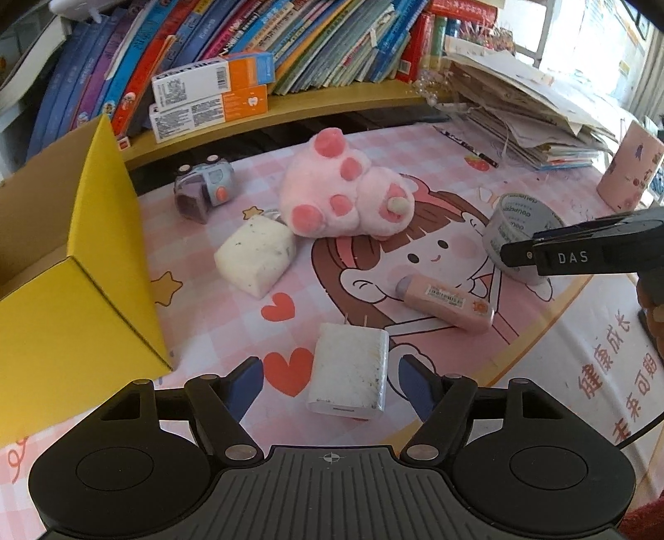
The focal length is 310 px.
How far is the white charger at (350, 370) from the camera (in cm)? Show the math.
True size ≈ 4.2 cm
Opposite edges: (313, 366), (386, 375)
Size in the image = sqrt((386 - 313)^2 + (375 - 366)^2) = 74 px
Depth = focal length * true size / size in the image = 310 * 4.2 / 74 = 17.6 cm
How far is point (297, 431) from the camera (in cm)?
17.1
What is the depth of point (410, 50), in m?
0.412
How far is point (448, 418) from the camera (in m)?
0.072
